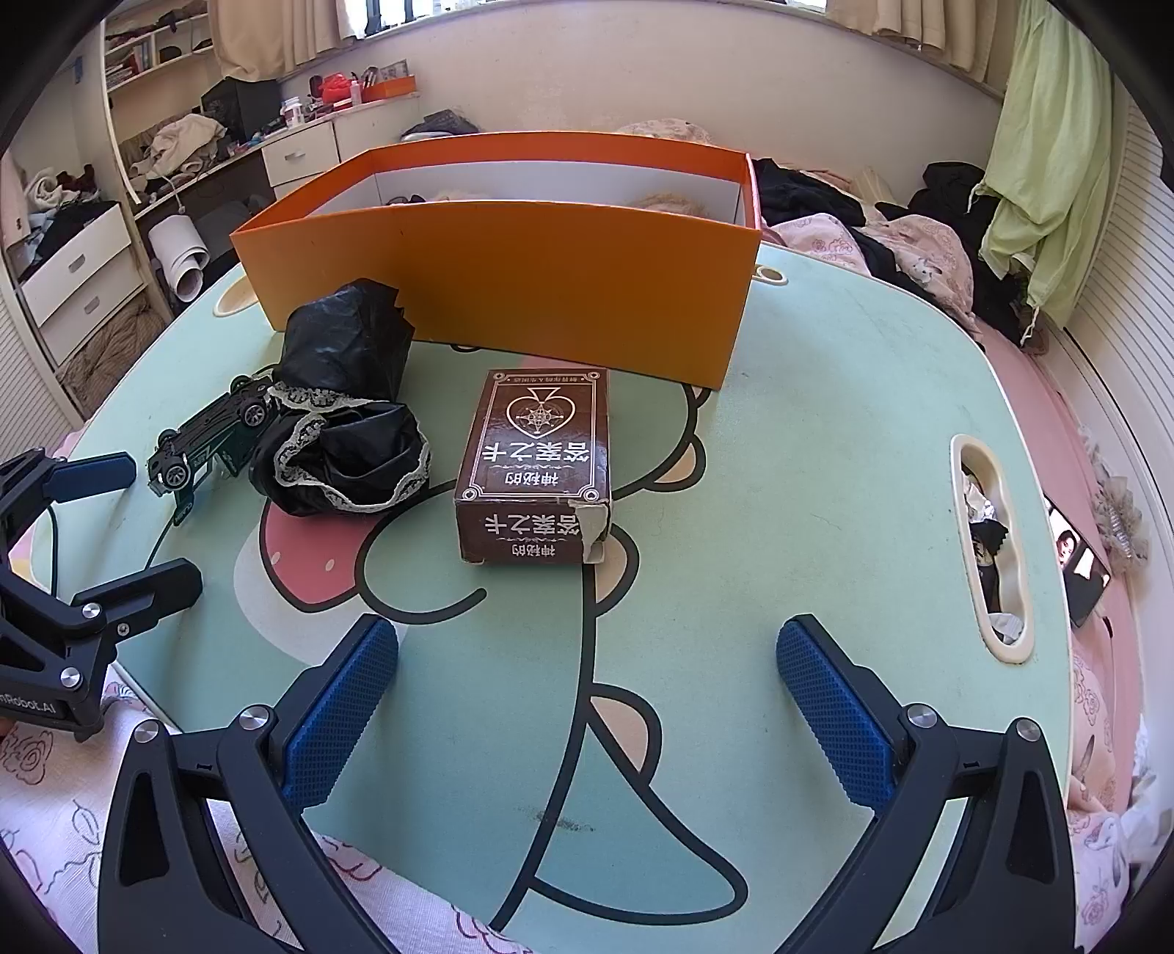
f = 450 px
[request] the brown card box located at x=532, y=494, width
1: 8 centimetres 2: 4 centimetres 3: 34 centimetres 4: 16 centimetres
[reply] 2
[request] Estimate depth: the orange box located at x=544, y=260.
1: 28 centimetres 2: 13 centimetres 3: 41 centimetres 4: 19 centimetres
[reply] 2
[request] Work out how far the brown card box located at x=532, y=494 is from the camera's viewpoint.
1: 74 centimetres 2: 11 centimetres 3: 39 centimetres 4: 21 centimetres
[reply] 2
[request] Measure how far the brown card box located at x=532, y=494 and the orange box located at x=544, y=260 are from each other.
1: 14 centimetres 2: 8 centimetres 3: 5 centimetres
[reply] 2
